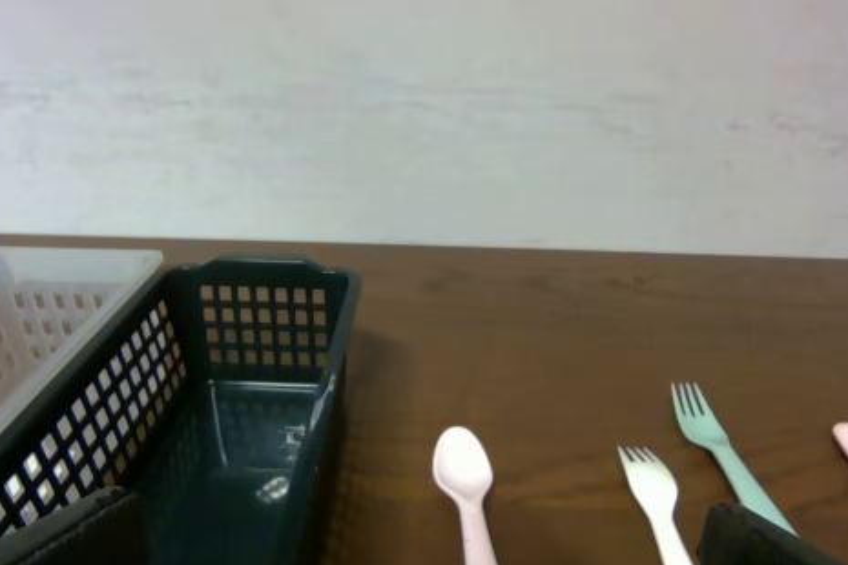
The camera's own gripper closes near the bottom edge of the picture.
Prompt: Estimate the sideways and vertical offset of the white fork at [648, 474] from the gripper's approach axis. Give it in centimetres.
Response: right 13.0 cm and down 14.6 cm

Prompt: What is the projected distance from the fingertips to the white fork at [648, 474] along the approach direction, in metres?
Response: about 0.200 m

